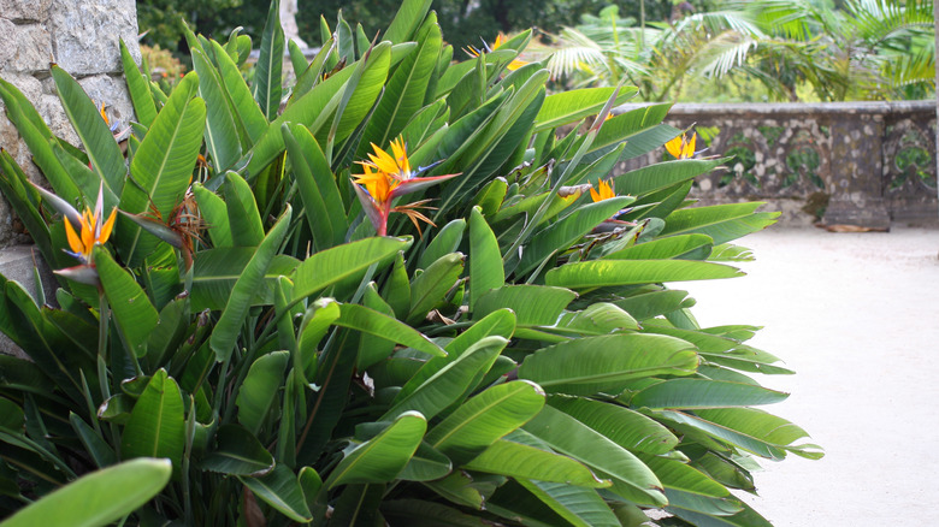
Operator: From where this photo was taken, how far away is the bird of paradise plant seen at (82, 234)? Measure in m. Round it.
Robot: 2.22 metres
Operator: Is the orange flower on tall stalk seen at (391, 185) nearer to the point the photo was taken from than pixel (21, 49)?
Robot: yes
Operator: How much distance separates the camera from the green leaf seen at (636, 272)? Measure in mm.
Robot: 2727 millimetres
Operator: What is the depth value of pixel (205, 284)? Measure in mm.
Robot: 2530 millimetres
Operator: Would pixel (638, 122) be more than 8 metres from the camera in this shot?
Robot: no
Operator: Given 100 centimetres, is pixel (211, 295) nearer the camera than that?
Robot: no
